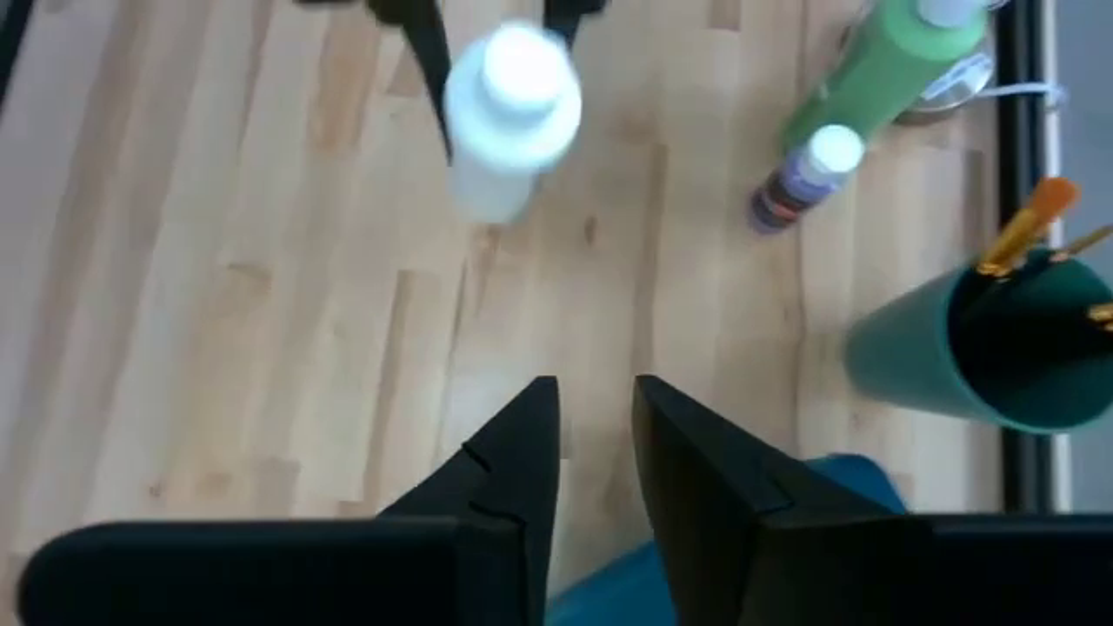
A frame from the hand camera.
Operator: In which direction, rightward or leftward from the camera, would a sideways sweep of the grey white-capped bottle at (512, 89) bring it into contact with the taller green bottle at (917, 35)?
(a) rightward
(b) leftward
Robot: (a) rightward
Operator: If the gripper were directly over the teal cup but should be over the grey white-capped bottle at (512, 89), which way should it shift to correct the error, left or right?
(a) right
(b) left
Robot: (b) left
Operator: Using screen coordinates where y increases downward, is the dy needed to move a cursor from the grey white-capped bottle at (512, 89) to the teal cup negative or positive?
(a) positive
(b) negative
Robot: (a) positive
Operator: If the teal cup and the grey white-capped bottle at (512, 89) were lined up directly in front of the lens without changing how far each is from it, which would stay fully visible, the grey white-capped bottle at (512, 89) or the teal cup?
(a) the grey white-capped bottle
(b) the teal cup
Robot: (a) the grey white-capped bottle
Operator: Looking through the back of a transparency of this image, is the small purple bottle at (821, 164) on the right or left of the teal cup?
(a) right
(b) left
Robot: (a) right
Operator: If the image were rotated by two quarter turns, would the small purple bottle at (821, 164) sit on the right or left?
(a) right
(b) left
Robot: (b) left
